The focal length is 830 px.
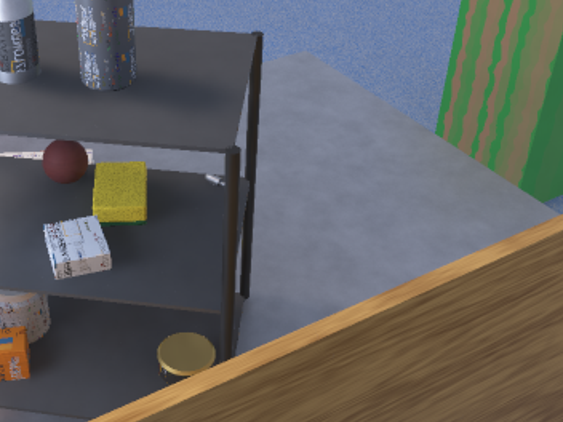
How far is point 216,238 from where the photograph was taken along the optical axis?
1.10 meters

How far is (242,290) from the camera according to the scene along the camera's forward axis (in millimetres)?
1347

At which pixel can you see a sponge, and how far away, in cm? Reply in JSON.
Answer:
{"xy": [120, 194], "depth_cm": 111.6}

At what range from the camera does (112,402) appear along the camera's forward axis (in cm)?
116.3

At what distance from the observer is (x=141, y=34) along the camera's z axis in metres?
1.06

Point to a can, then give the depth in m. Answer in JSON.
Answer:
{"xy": [184, 357], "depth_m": 1.194}

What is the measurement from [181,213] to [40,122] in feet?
1.01

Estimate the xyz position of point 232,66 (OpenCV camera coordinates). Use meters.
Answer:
(-0.060, -0.177, 1.006)

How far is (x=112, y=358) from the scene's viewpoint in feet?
4.02

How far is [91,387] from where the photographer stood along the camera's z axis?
3.870ft

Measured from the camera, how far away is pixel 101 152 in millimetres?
1673

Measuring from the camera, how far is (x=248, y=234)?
1276mm

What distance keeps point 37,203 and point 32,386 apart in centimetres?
26.6

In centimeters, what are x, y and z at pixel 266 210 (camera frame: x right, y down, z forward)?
(-3.1, -0.2, 155.4)
